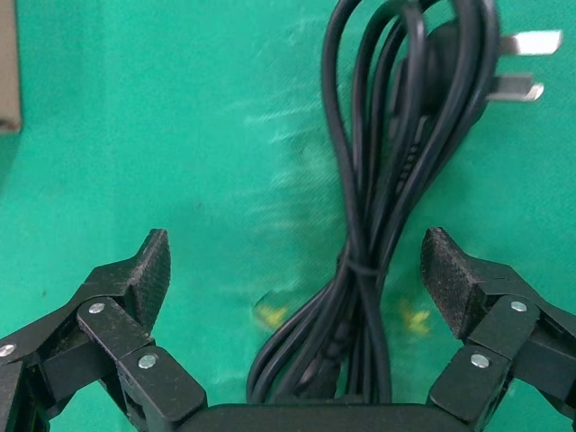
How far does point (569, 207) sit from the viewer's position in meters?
0.142

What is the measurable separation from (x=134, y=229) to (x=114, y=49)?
89 millimetres

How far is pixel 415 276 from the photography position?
0.159 metres

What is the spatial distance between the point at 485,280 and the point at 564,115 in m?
0.070

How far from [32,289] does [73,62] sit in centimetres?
12.8

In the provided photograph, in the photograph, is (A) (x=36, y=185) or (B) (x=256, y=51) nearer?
(B) (x=256, y=51)

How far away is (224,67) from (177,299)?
0.112 meters

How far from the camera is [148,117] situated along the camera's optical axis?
187 millimetres

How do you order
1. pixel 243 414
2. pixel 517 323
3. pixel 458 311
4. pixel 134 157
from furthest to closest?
pixel 134 157
pixel 458 311
pixel 517 323
pixel 243 414

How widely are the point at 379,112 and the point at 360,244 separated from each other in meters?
0.049

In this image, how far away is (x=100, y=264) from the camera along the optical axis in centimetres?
20.2

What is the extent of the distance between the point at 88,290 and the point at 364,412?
0.086 m

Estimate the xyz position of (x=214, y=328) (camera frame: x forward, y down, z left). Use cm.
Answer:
(18.6, 5.4, 3.5)

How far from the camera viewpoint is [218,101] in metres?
0.176

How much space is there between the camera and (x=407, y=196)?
0.433 feet

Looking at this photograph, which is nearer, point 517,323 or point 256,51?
point 517,323

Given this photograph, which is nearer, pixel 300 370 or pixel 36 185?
pixel 300 370

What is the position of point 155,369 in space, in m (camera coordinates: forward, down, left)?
(0.083, 0.033, 0.029)

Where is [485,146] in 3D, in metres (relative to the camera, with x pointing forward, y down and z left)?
(0.148, -0.026, -0.073)

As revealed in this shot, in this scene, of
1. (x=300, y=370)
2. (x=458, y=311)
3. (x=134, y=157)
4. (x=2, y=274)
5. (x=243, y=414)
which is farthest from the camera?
(x=2, y=274)

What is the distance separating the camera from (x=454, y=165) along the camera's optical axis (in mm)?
151

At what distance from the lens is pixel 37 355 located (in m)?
0.091

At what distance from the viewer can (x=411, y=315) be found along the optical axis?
6.30 inches
